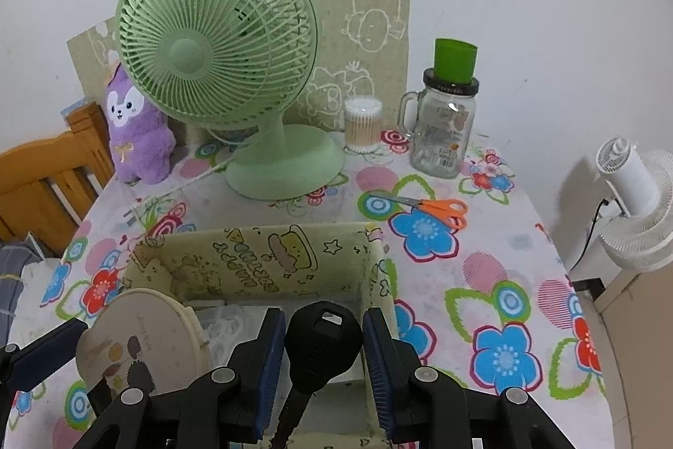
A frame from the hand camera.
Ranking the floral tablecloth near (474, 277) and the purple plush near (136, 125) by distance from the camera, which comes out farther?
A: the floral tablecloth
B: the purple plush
B

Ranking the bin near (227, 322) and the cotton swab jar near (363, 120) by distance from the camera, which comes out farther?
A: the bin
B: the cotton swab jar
B

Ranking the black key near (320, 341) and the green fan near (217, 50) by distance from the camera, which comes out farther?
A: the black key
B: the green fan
B

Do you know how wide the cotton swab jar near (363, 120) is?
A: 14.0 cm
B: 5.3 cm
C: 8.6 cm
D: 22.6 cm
B

